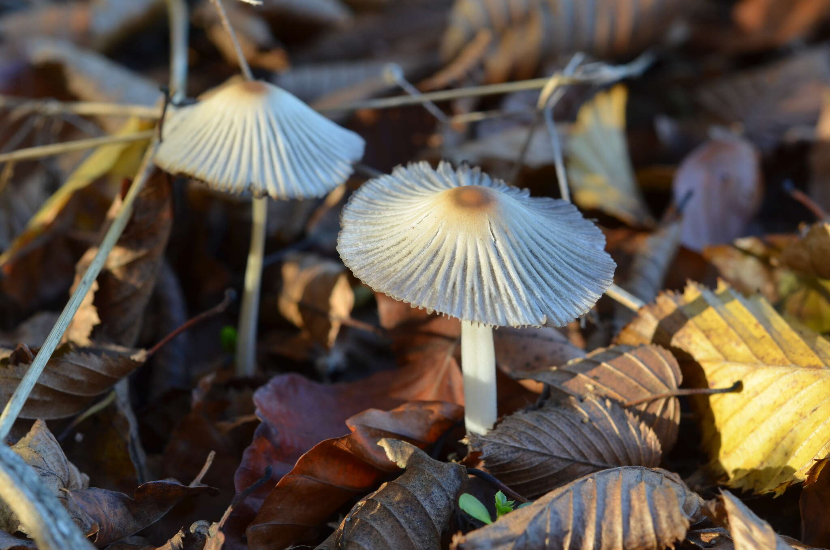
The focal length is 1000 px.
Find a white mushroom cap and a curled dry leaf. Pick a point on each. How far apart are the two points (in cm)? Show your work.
White mushroom cap: at (474, 247), depth ≈ 14.5 cm
Curled dry leaf: at (564, 443), depth ≈ 15.2 cm
Offset in the image plane ≈ 3.3 cm
Depth offset = 15.2 - 14.5 = 0.7 cm
Distance = √(offset in the image plane² + depth offset²) = √(3.3² + 0.7²) = 3.4 cm
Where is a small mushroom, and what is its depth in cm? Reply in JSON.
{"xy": [257, 164], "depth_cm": 16.8}
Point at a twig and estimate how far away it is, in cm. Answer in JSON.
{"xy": [510, 87], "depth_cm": 20.5}
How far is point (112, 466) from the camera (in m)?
0.16
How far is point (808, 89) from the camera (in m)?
0.27
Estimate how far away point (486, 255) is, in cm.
14.5
